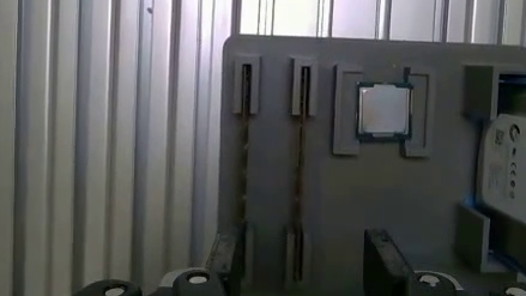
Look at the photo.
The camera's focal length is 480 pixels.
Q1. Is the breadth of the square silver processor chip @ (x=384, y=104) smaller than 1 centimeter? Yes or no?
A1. no

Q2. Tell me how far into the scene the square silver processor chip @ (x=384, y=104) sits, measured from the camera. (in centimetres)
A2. 30.1 centimeters

